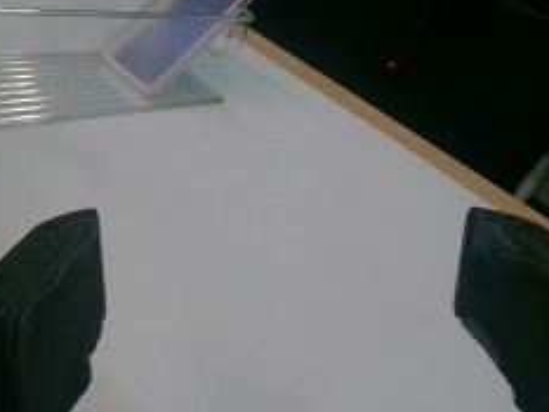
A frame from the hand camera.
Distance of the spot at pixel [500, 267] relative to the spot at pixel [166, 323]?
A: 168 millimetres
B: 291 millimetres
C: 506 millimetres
A: 168 millimetres
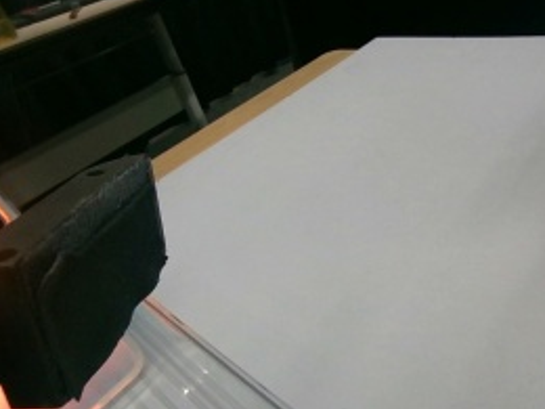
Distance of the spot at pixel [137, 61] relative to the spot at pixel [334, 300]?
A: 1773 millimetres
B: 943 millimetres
A: 1773 millimetres
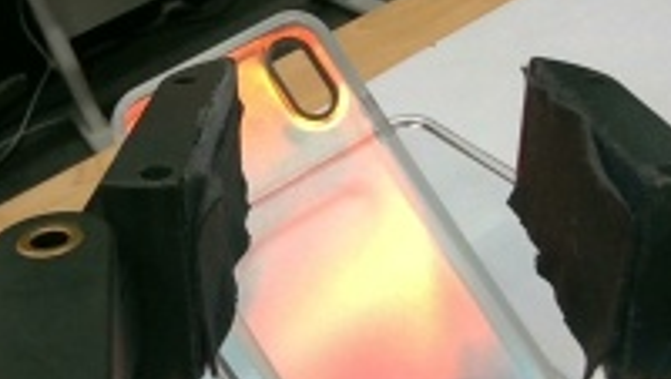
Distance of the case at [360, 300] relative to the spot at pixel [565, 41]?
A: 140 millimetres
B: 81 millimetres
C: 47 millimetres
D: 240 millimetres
D: 240 millimetres
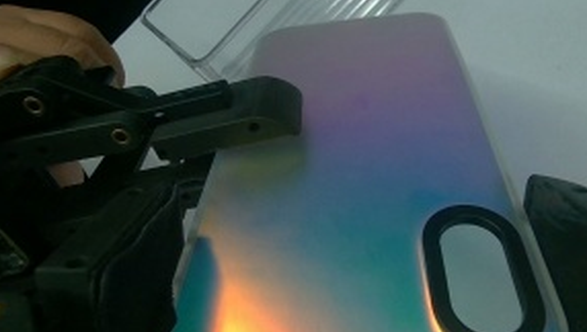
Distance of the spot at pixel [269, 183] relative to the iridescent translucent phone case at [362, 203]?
21 millimetres
